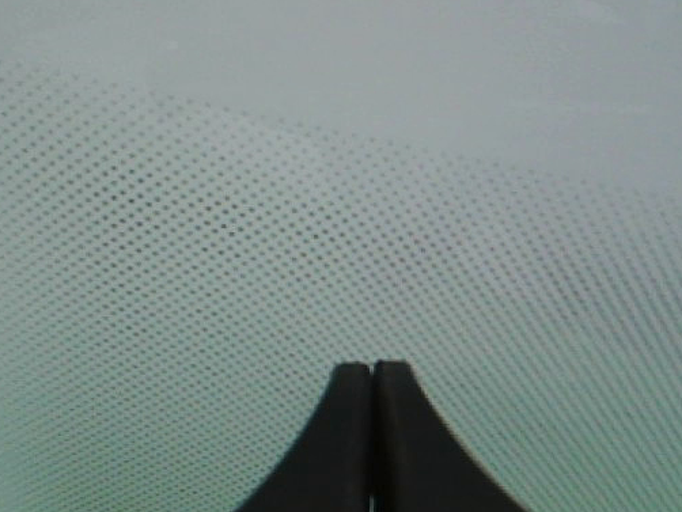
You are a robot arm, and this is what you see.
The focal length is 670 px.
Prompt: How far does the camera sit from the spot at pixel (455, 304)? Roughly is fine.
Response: 31 centimetres.

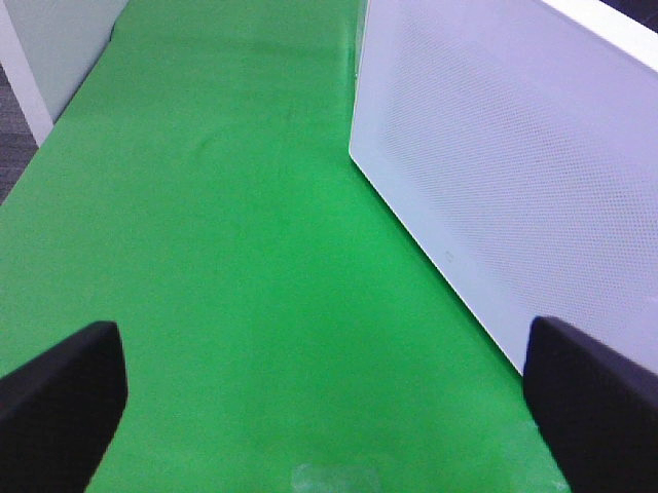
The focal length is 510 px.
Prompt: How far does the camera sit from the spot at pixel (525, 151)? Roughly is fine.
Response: 30 centimetres.

